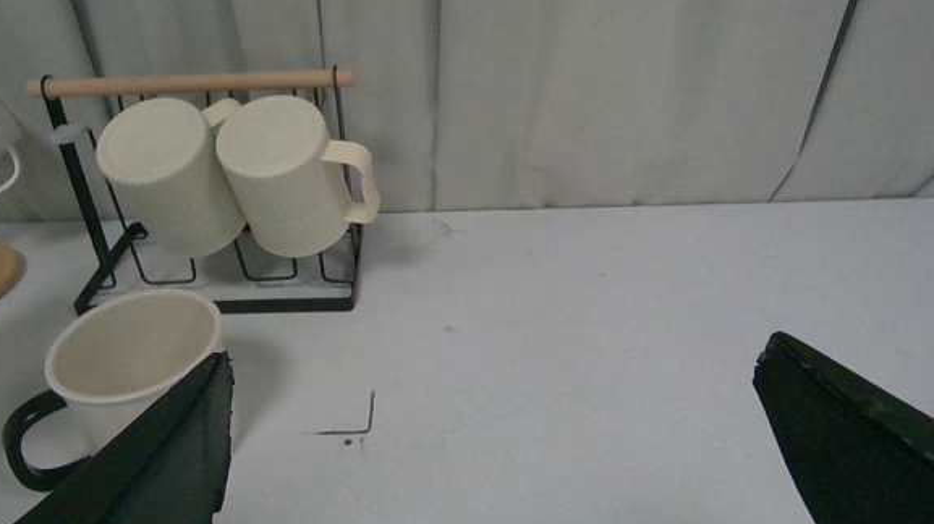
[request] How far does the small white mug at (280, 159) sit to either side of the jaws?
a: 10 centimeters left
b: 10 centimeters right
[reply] a
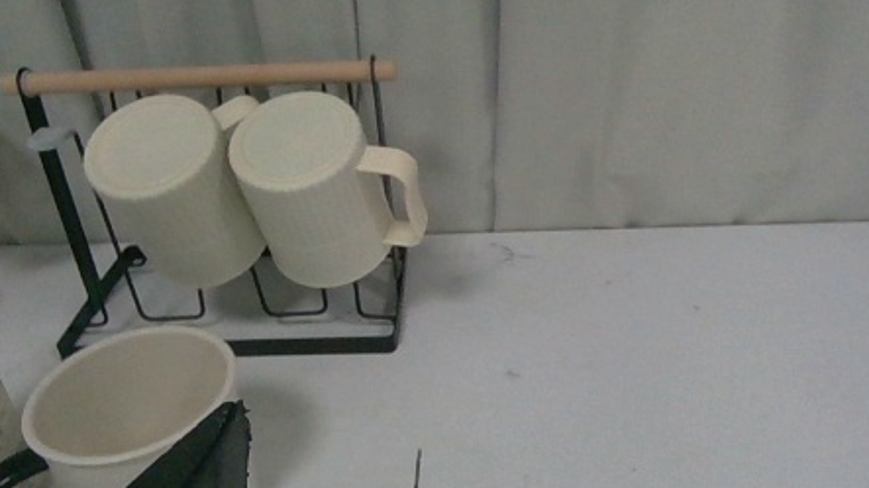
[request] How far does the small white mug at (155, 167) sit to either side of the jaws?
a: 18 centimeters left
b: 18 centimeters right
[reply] a
